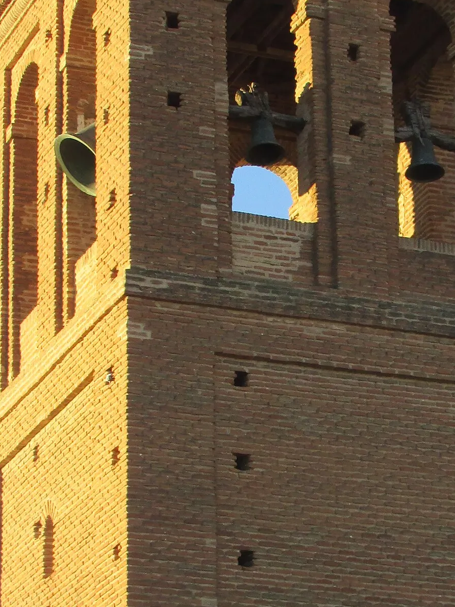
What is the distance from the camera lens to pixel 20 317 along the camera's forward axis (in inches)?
849

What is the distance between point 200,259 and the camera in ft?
61.7

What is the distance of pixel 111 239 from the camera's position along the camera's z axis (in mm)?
19067

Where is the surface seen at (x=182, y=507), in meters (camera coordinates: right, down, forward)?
(-0.36, 1.64, 17.87)

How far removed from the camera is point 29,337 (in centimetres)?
2112

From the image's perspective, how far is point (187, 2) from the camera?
64.7ft

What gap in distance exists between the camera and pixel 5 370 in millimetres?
21394

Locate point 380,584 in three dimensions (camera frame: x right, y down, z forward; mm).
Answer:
(1267, 2322, 18310)

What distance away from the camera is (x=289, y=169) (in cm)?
2185

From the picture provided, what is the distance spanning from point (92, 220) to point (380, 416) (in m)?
3.60

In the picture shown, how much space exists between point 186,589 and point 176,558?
0.27 meters

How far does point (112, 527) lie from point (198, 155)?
11.1 feet

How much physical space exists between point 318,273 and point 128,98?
2.21 m

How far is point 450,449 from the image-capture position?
19.1m

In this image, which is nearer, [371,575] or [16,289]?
[371,575]

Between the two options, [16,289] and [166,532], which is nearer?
[166,532]

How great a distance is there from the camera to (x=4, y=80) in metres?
22.8

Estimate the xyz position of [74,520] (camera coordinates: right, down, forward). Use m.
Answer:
(-1.30, 1.85, 18.97)

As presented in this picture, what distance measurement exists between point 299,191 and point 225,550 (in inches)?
149

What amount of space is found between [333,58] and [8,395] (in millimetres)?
4407
